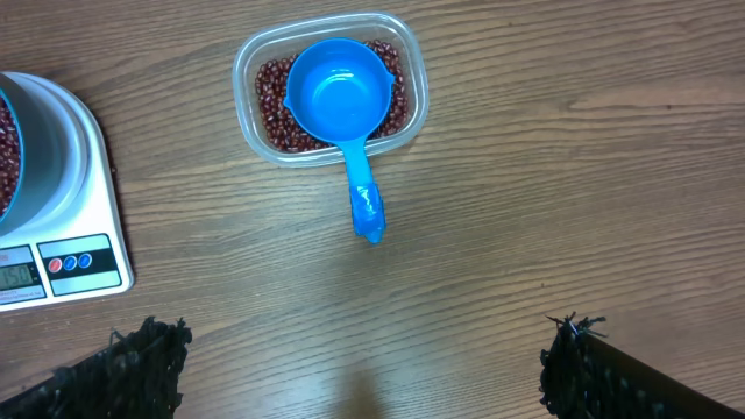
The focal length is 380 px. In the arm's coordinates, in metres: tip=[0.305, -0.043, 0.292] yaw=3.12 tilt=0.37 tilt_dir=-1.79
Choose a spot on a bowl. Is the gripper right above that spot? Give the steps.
Bowl: at (281, 41)
Spot straight below the gripper: (349, 222)
Gap right in the picture ≈ -0.058 m
Gap up in the picture ≈ 0.161 m
Picture right, in the arm's axes = (cos(yaw), sin(yaw)) = (cos(3.12), sin(3.12)) = (-1.000, 0.022)
Picture up, in the arm's axes = (-sin(yaw), cos(yaw)) = (-0.022, -1.000)
Move = gap right * picture right + gap up * picture up = -0.058 * (-1.000, 0.022) + 0.161 * (-0.022, -1.000) = (0.054, -0.162) m
Goal = tip + move = (0.305, -0.043) + (0.054, -0.162) = (0.359, -0.205) m
Distance to move = sqrt(0.054^2 + (-0.162)^2) = 0.171 m
Lined up (within 0.02 m)? 0.171 >= 0.02, so no
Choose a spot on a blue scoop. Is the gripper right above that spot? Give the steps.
Blue scoop: at (340, 80)
Spot straight below the gripper: (349, 222)
Gap right in the picture ≈ -0.008 m
Gap up in the picture ≈ 0.137 m
Picture right, in the arm's axes = (cos(yaw), sin(yaw)) = (cos(3.12), sin(3.12)) = (-1.000, 0.022)
Picture up, in the arm's axes = (-sin(yaw), cos(yaw)) = (-0.022, -1.000)
Move = gap right * picture right + gap up * picture up = -0.008 * (-1.000, 0.022) + 0.137 * (-0.022, -1.000) = (0.005, -0.137) m
Goal = tip + move = (0.305, -0.043) + (0.005, -0.137) = (0.310, -0.180) m
Distance to move = sqrt(0.005^2 + (-0.137)^2) = 0.137 m
Lined up (within 0.02 m)? 0.137 >= 0.02, so no
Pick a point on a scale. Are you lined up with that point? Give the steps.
Scale: at (63, 251)
Spot straight below the gripper: (349, 222)
Gap right in the picture ≈ -0.277 m
Gap up in the picture ≈ -0.026 m
Picture right, in the arm's axes = (cos(yaw), sin(yaw)) = (cos(3.12), sin(3.12)) = (-1.000, 0.022)
Picture up, in the arm's axes = (-sin(yaw), cos(yaw)) = (-0.022, -1.000)
Move = gap right * picture right + gap up * picture up = -0.277 * (-1.000, 0.022) + (-0.026) * (-0.022, -1.000) = (0.278, 0.020) m
Goal = tip + move = (0.305, -0.043) + (0.278, 0.020) = (0.583, -0.023) m
Distance to move = sqrt(0.278^2 + 0.020^2) = 0.279 m
Lined up (within 0.02 m)? 0.279 >= 0.02, so no
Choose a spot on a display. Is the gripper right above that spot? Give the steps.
Display: at (21, 278)
Spot straight below the gripper: (349, 222)
Gap right in the picture ≈ -0.318 m
Gap up in the picture ≈ -0.052 m
Picture right, in the arm's axes = (cos(yaw), sin(yaw)) = (cos(3.12), sin(3.12)) = (-1.000, 0.022)
Picture up, in the arm's axes = (-sin(yaw), cos(yaw)) = (-0.022, -1.000)
Move = gap right * picture right + gap up * picture up = -0.318 * (-1.000, 0.022) + (-0.052) * (-0.022, -1.000) = (0.319, 0.045) m
Goal = tip + move = (0.305, -0.043) + (0.319, 0.045) = (0.624, 0.002) m
Distance to move = sqrt(0.319^2 + 0.045^2) = 0.322 m
Lined up (within 0.02 m)? 0.322 >= 0.02, so no
